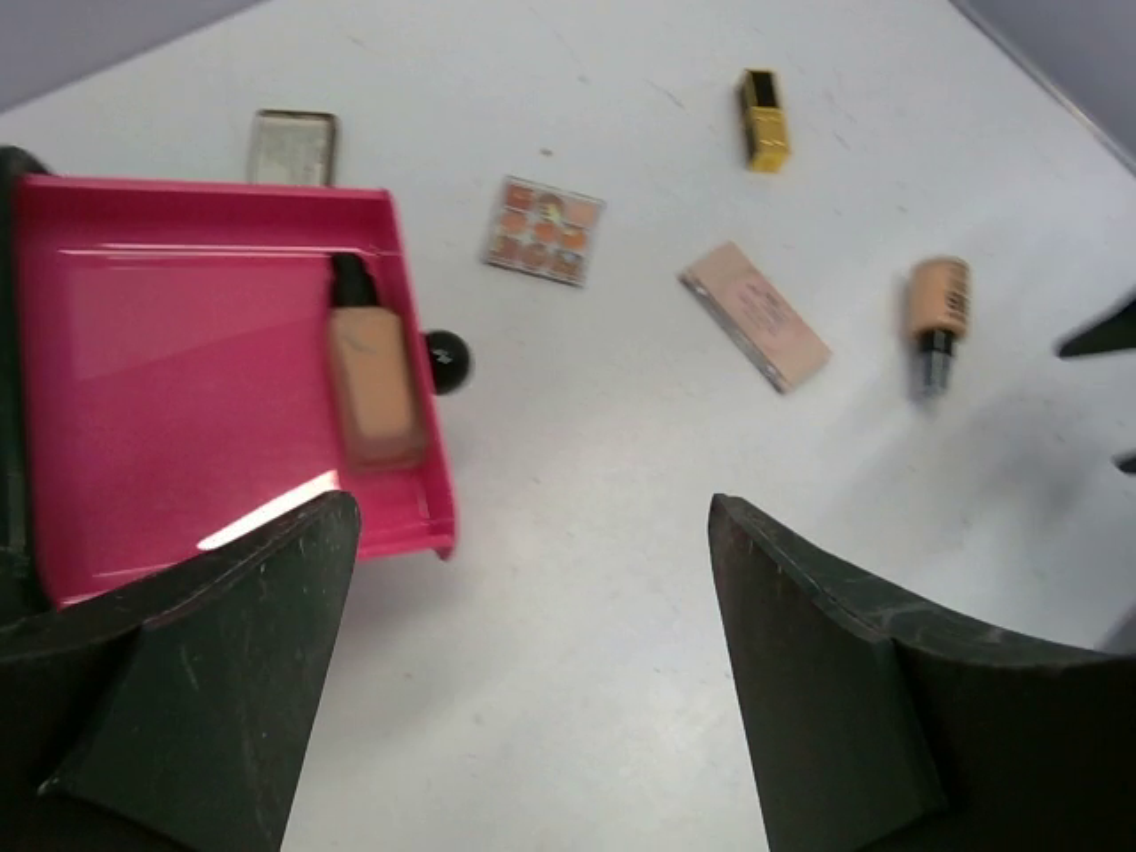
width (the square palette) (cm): 6.9
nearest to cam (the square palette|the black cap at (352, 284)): black cap
